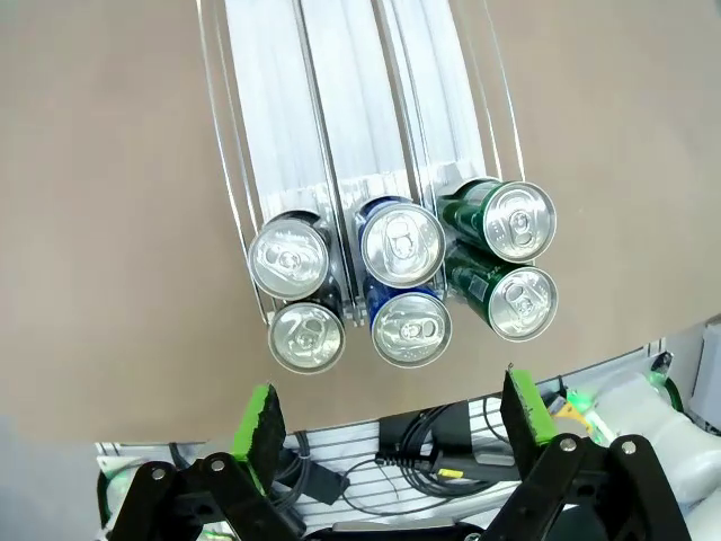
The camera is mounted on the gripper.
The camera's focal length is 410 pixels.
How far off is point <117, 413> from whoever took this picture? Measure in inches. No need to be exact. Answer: 16 in
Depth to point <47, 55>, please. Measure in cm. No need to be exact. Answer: 32 cm
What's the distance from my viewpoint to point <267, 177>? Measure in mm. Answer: 358 mm
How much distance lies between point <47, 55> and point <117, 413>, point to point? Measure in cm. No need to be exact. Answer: 43 cm
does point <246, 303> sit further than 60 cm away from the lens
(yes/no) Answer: no
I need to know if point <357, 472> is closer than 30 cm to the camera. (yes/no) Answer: no
